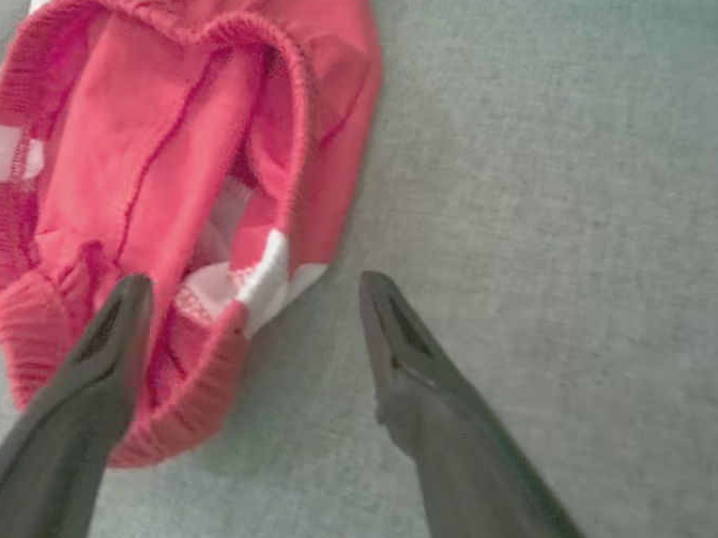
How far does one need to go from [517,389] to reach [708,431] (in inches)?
1.46

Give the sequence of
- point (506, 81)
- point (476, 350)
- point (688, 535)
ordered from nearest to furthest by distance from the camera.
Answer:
point (688, 535), point (476, 350), point (506, 81)

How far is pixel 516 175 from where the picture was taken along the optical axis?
0.534ft

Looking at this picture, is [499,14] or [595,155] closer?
[595,155]

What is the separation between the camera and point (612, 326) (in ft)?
0.448

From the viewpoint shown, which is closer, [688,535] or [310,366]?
[688,535]

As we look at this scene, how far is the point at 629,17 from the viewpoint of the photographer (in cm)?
18.6

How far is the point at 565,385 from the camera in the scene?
13.2 centimetres

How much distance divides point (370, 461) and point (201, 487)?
0.146 ft

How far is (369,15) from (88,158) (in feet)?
0.396

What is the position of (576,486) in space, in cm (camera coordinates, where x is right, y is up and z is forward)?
(4.5, -4.6, 12.1)

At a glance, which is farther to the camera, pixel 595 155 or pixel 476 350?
pixel 595 155

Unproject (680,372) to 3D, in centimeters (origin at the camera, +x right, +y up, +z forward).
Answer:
(6.9, -2.3, 13.0)

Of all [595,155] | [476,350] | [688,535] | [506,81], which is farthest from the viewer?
[506,81]

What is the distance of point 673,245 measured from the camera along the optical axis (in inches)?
5.68

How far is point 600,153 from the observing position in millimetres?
161

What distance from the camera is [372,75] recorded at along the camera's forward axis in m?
0.188

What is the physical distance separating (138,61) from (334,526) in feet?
0.461

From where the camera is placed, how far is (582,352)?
0.442 ft

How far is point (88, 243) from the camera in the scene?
13.2 cm

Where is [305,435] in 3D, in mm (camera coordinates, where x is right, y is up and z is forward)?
(-14, -43, 135)

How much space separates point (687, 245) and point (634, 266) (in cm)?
1.4

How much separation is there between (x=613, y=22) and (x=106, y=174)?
17.1 centimetres
